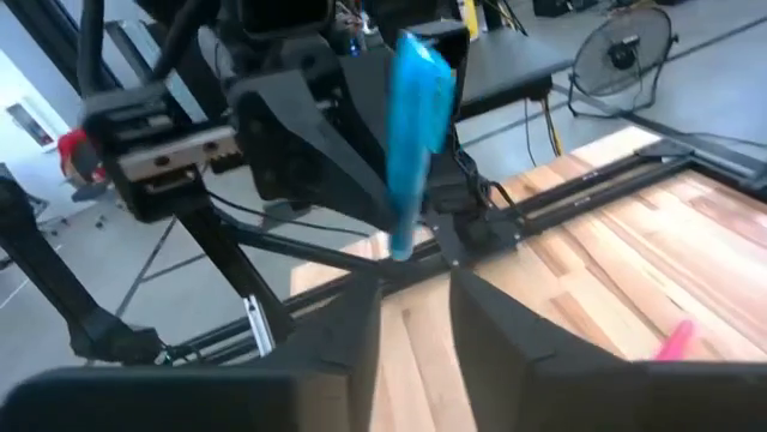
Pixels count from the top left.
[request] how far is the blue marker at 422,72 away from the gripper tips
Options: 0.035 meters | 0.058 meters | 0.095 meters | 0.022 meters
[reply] 0.058 meters
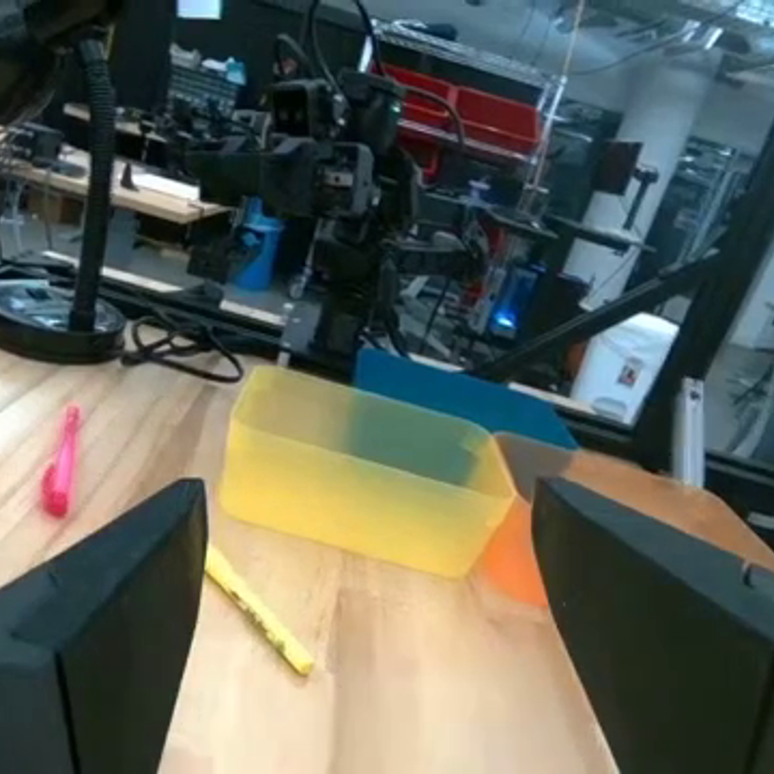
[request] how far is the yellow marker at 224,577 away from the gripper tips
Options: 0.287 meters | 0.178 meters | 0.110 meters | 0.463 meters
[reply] 0.287 meters
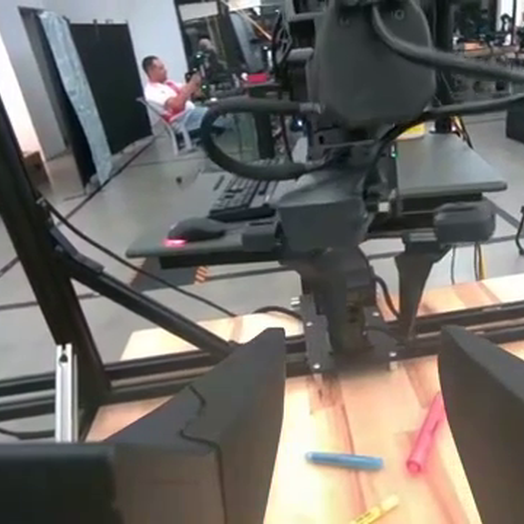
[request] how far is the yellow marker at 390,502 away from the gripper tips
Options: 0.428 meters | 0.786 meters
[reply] 0.428 meters
